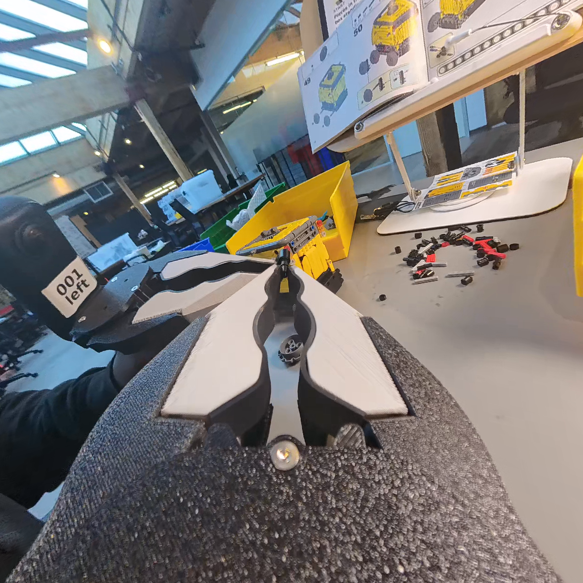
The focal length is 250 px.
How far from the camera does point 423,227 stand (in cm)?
37.9

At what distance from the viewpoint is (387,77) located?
308mm

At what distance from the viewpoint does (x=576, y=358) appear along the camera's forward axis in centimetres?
16.3

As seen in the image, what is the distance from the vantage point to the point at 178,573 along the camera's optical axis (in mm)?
37

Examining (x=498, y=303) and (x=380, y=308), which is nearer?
(x=498, y=303)

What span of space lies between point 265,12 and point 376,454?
5.391 meters

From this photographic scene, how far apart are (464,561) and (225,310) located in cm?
8.6

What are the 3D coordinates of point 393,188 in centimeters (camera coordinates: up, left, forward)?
(24.3, -24.1, 60.0)

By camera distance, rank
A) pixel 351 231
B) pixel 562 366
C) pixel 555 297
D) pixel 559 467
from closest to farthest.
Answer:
pixel 559 467 → pixel 562 366 → pixel 555 297 → pixel 351 231

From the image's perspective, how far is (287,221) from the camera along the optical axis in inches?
27.37

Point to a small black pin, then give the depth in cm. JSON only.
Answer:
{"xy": [283, 256], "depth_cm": 14.9}

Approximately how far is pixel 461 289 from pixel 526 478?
164mm

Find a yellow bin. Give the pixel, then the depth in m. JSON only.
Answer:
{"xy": [312, 200], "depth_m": 0.646}

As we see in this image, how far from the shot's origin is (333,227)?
556mm

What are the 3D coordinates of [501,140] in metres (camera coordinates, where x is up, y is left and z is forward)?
(1.431, -1.996, 2.429)

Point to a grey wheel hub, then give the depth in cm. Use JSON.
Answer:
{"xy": [290, 348], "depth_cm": 28.5}

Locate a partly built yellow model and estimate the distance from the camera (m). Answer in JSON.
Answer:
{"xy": [300, 246], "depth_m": 0.311}

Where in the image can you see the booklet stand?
(463, 100)

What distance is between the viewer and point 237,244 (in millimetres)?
491

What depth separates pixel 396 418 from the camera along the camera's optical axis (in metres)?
0.063

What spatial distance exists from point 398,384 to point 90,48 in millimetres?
7088

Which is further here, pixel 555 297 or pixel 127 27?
pixel 127 27
